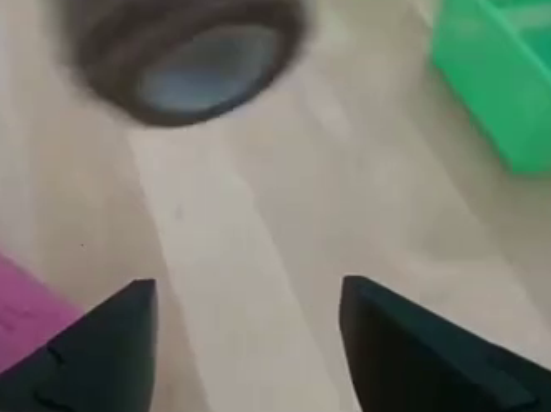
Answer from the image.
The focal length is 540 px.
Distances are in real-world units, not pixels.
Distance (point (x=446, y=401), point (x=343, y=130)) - 215 millimeters
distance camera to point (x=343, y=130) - 277 millimeters
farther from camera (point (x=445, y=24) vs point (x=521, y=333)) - point (x=445, y=24)
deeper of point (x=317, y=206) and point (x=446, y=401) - point (x=317, y=206)
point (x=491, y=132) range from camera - 270 millimeters
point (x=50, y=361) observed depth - 65 millimeters
